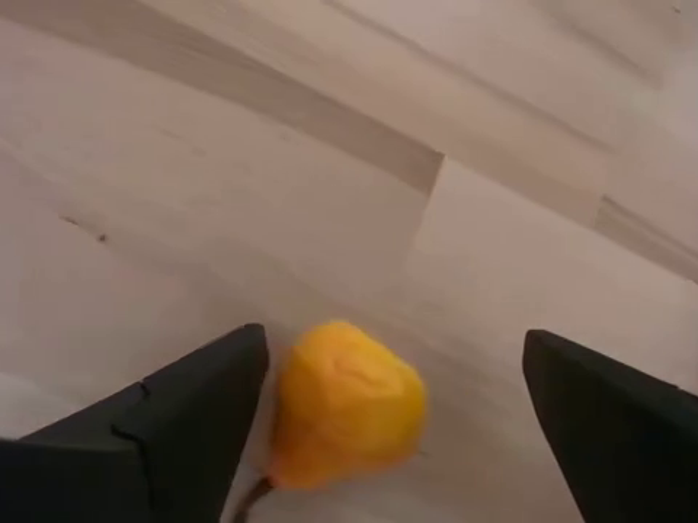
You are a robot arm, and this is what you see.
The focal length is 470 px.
Prompt: Check the photo: how much farther is point (275, 124) than the small orange fruit at (338, 400)? Reply in plain English.
Response: My estimate is 0.033 metres.

Prompt: does the camera sit more than 0.2 metres from point (341, 76)
(yes/no)
Response: no

Prompt: How far is point (330, 63) from me, looking through this camera? Reply in plain English.
Response: 0.126 metres, roughly.

Prompt: Camera-wise, point (687, 154) or point (418, 269), which is closer? Reply in plain English.
Response: That would be point (418, 269).

Prompt: What's the range from the camera to point (82, 387)? Reply in plain English.
Response: Approximately 0.102 metres.

Prompt: i need the depth for point (492, 231)
Reply in plain English.
Response: Depth: 0.127 metres.

Prompt: Taking depth into account, what's the distance between the small orange fruit at (338, 400) and point (275, 124)? Reply in plain English.
Response: Close to 0.071 metres.

